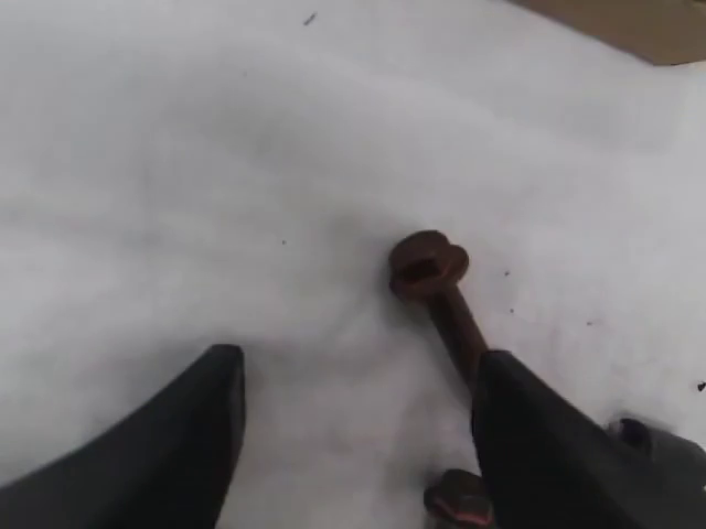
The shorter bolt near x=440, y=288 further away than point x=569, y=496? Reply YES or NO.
YES.

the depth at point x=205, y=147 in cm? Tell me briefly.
From the lens, point x=205, y=147 is about 12 cm away.

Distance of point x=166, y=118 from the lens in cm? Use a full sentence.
Relative to the camera, point x=166, y=118 sits at a depth of 12 cm.

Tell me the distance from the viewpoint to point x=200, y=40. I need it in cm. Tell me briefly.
Point x=200, y=40 appears at a camera distance of 12 cm.

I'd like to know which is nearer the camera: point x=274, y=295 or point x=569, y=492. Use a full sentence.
Between point x=274, y=295 and point x=569, y=492, the one closer to the camera is point x=569, y=492.

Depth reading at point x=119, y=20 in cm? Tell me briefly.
The depth at point x=119, y=20 is 11 cm.

